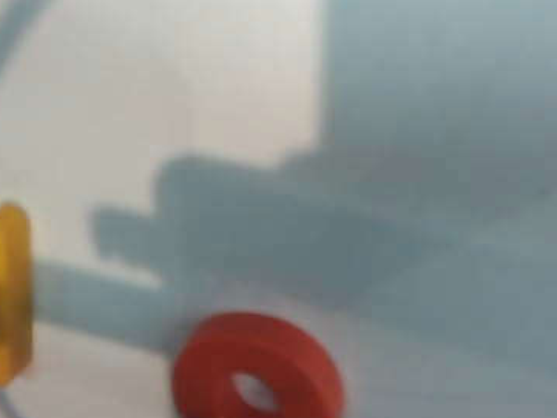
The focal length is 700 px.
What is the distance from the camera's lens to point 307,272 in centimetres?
9.2

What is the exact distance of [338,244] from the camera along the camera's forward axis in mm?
88

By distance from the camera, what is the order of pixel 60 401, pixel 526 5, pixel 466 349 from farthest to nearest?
pixel 60 401 > pixel 466 349 > pixel 526 5

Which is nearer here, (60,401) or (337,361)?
(337,361)

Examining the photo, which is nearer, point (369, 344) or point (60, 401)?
point (369, 344)

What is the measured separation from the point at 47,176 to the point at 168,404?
0.04m

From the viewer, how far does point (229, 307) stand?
99mm

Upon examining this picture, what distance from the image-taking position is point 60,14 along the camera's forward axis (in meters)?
0.09

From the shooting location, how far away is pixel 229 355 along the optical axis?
97 mm

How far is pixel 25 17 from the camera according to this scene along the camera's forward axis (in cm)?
8.6

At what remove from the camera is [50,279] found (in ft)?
0.35

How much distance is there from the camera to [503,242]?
0.08 m

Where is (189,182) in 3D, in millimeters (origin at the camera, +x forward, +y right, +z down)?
(91, -12, -3)

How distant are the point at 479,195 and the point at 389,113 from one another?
0.01 m

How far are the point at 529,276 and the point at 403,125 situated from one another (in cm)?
2.3

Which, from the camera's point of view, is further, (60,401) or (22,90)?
(60,401)

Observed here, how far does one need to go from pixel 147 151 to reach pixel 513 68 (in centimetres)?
4.5

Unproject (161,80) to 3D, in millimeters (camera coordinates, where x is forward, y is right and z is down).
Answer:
(85, -14, -16)

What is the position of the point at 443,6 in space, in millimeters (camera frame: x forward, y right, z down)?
(71, 17, -21)

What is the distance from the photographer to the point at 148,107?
0.286ft

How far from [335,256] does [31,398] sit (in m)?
0.07

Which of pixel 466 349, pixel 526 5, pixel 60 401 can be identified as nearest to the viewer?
pixel 526 5

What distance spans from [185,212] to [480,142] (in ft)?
0.13
